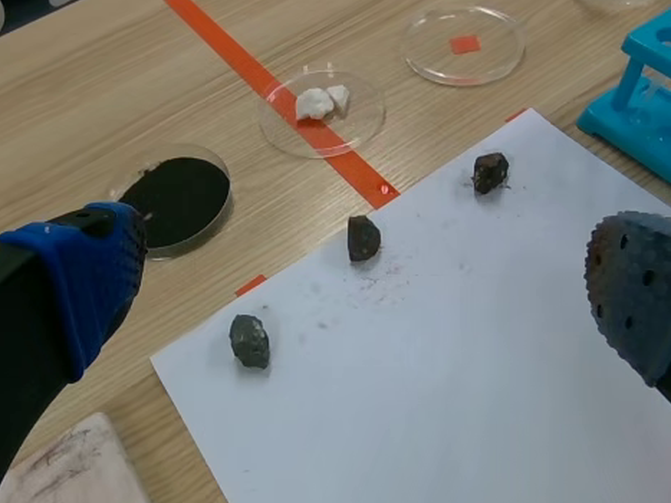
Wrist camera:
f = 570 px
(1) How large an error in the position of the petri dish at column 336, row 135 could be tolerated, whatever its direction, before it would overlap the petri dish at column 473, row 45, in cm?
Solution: 3.7
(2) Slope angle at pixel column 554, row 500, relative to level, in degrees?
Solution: 1
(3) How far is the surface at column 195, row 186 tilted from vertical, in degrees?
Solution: 86
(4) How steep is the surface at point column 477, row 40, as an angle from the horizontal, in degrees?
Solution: 0
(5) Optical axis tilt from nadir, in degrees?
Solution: 33
